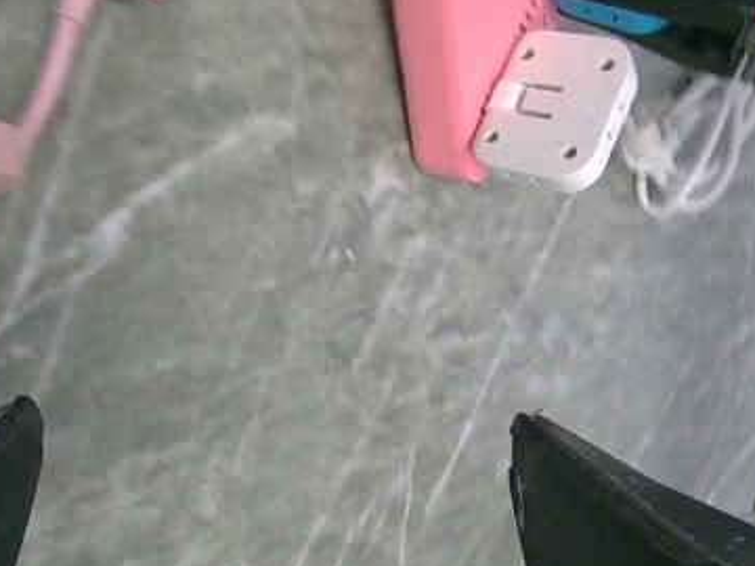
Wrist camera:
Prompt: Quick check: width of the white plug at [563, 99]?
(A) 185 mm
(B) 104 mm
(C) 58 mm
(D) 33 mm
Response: (C)

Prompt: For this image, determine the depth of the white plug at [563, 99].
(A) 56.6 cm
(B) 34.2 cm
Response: (B)

